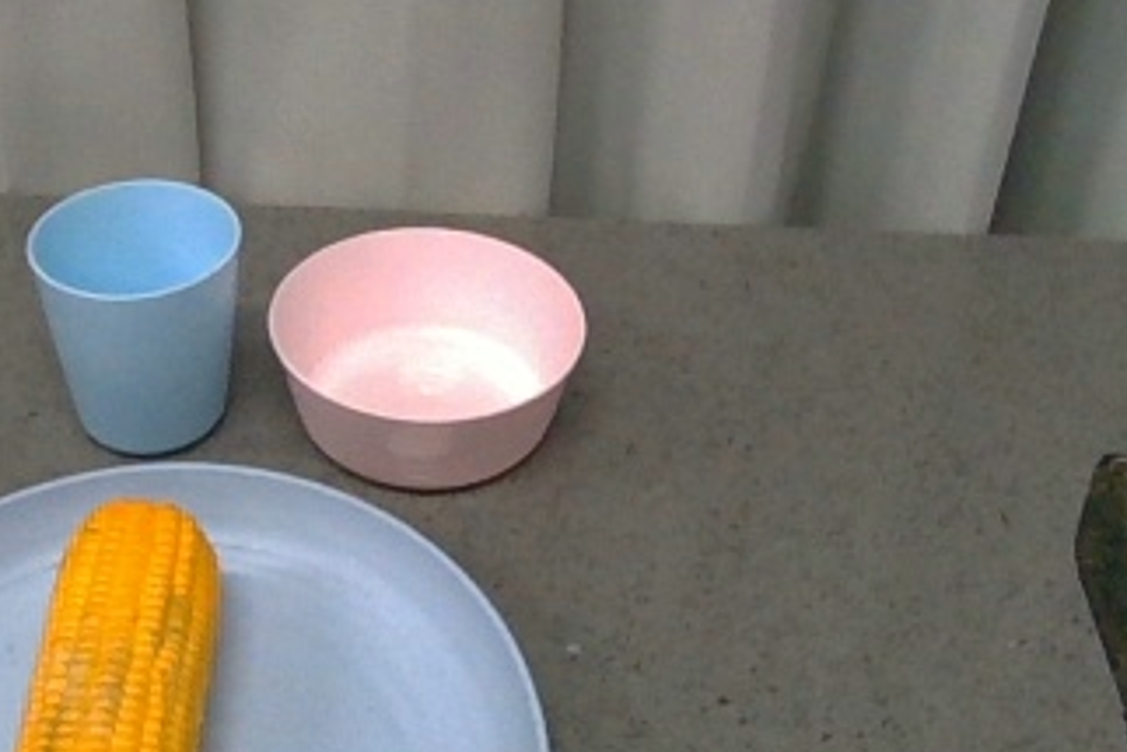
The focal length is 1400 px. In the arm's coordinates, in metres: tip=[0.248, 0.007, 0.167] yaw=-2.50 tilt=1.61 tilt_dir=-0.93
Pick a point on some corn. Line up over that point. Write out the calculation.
Corn: pixel (103, 736)
Where the gripper would land: below the image
Gap right in the image: about -0.081 m
Gap up in the image: about 0.177 m
Image right, in the arm's axes = (cos(yaw), sin(yaw)) = (cos(-2.50), sin(-2.50)) = (-0.801, -0.598)
Image up, in the arm's axes = (-sin(yaw), cos(yaw)) = (0.598, -0.801)
Move = gap right * image right + gap up * image up = -0.081 * (-0.801, -0.598) + 0.177 * (0.598, -0.801) = (0.171, -0.093) m
Goal = tip + move = (0.248, 0.007) + (0.171, -0.093) = (0.419, -0.086) m
Distance to move = sqrt(0.171^2 + (-0.093)^2) = 0.195 m
Lined up before moving (within 0.02 m)? 0.195 >= 0.02, so no
